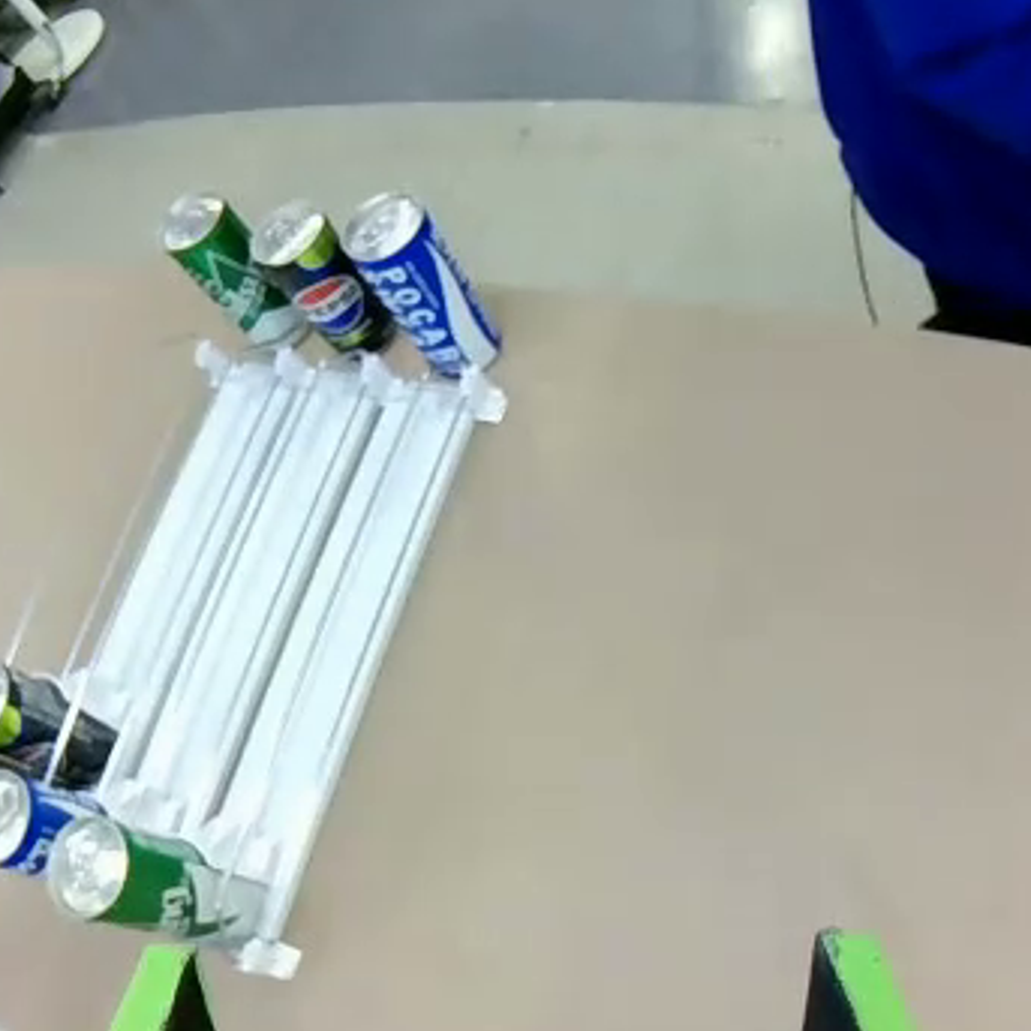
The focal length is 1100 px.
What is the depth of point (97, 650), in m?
0.73
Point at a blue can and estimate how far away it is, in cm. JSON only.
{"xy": [395, 244], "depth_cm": 59.1}
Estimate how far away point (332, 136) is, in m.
2.26
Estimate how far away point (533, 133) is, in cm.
204.7
